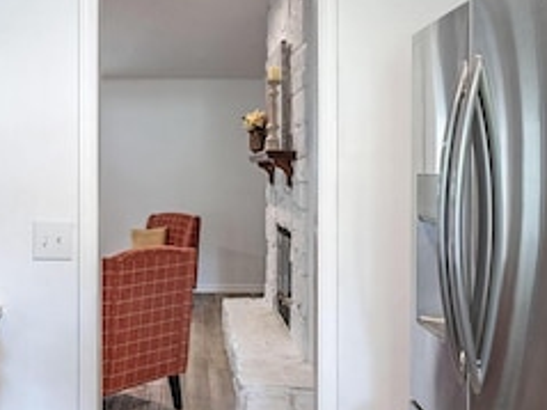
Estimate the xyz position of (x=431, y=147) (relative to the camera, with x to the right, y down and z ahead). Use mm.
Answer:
(392, -146, 2125)

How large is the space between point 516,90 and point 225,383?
12.2 ft

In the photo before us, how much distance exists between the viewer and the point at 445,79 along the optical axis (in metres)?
2.03

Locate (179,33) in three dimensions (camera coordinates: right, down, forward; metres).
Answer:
(-0.83, -1.51, 7.05)

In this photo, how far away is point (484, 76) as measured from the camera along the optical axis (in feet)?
5.93

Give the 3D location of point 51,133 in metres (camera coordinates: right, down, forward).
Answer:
(-0.74, -0.24, 2.62)

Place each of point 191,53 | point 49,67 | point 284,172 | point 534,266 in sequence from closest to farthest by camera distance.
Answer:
point 534,266
point 49,67
point 284,172
point 191,53

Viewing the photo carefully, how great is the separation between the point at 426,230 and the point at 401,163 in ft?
1.92

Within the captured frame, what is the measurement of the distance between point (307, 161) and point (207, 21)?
2.59 meters

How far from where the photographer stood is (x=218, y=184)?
8.66 metres

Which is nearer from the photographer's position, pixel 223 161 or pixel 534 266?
pixel 534 266

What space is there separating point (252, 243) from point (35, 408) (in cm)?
605

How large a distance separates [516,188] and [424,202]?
1.69ft

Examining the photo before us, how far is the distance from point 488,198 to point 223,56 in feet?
20.6

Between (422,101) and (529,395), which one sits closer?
(529,395)

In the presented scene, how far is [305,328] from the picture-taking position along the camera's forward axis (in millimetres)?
4534

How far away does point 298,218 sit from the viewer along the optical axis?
196 inches

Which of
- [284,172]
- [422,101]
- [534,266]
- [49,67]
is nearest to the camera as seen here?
[534,266]

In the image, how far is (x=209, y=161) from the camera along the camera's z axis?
8668 mm

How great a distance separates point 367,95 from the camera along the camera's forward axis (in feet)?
8.91

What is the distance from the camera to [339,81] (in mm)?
2707

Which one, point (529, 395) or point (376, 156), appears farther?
point (376, 156)

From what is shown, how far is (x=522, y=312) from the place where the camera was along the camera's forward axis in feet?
5.41
